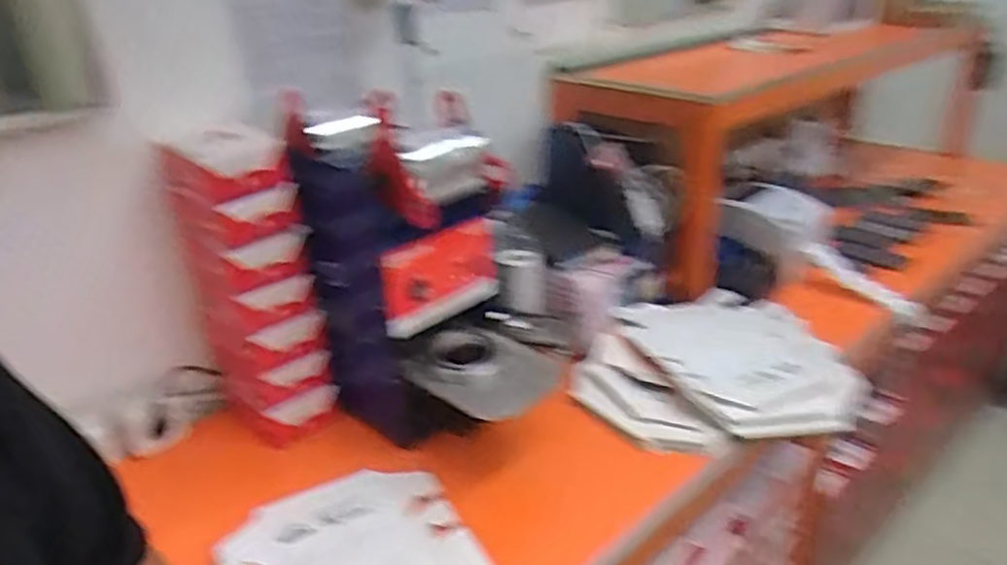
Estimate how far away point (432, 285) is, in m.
1.044
